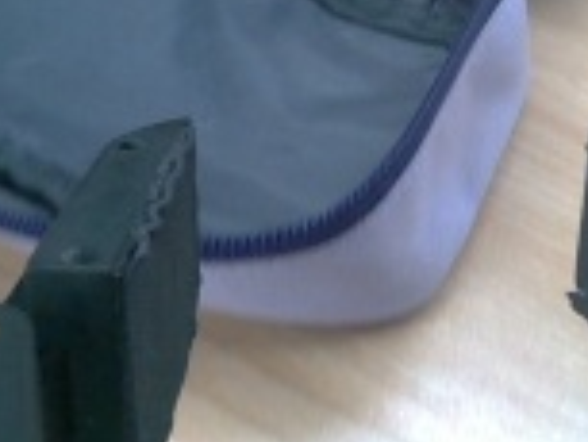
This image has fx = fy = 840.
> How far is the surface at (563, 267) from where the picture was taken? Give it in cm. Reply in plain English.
Judging by eye, the surface at (563, 267) is 17.8 cm from the camera.
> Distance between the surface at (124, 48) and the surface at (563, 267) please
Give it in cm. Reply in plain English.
The direct distance between the surface at (124, 48) and the surface at (563, 267) works out to 12.8 cm.
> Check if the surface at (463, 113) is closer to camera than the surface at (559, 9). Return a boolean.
true
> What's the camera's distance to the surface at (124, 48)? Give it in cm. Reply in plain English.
From the viewpoint of this photo, the surface at (124, 48) is 22.6 cm away.
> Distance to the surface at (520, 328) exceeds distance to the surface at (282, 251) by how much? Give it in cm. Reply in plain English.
The depth gap between the surface at (282, 251) and the farther surface at (520, 328) is 2.9 cm.
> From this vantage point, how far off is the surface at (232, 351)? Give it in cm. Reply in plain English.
The surface at (232, 351) is at a depth of 17.9 cm.
